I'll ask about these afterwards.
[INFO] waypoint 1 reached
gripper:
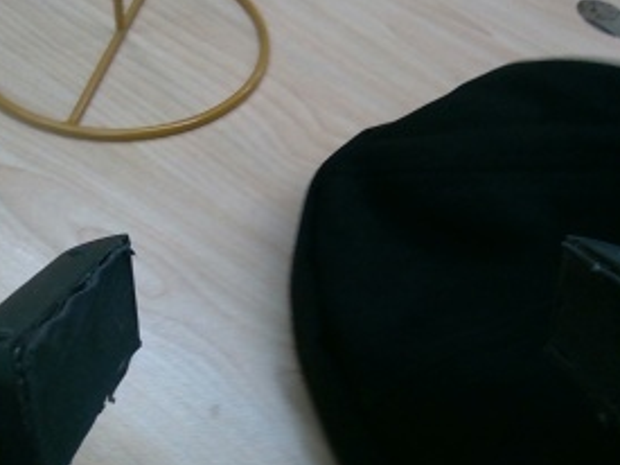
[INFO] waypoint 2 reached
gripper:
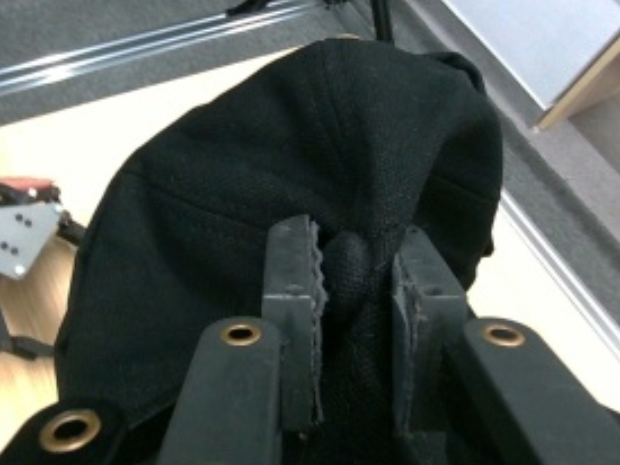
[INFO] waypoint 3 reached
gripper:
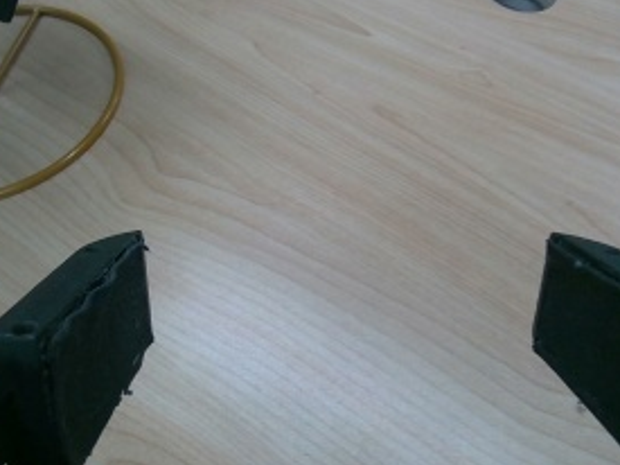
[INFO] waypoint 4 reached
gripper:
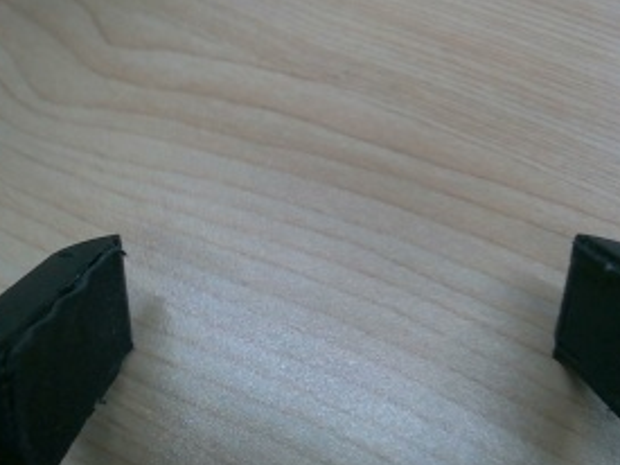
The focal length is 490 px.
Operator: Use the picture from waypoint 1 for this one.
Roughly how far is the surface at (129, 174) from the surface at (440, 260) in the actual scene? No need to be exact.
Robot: 137 millimetres
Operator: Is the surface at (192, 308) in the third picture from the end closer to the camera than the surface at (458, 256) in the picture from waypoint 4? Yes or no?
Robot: no
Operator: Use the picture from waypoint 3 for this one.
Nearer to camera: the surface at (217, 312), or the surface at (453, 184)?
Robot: the surface at (217, 312)
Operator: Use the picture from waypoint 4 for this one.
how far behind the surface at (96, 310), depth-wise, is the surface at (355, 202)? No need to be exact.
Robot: 39 millimetres
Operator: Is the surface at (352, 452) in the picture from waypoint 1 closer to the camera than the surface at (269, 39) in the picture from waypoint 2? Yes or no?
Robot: yes
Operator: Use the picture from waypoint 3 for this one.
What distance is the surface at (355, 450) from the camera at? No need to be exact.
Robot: 199 millimetres
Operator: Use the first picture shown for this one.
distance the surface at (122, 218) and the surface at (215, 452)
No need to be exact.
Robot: 100 millimetres
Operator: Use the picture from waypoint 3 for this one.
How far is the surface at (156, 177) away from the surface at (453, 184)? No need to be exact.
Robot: 159 millimetres
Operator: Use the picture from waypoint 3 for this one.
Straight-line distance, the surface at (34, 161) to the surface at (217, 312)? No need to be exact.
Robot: 137 millimetres
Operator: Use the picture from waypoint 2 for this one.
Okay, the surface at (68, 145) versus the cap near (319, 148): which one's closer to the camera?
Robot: the cap near (319, 148)
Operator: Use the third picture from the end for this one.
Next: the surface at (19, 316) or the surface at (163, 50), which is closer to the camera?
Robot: the surface at (19, 316)
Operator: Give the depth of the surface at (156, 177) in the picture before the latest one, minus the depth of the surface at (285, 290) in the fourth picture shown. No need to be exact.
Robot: 155 millimetres
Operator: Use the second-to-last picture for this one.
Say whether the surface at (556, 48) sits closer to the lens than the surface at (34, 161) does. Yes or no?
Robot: no
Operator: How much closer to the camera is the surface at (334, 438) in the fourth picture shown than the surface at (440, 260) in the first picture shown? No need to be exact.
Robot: 80 millimetres
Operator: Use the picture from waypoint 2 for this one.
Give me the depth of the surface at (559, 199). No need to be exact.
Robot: 1419 millimetres
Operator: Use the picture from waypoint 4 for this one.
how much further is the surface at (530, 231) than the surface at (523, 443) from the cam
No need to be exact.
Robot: 20 millimetres
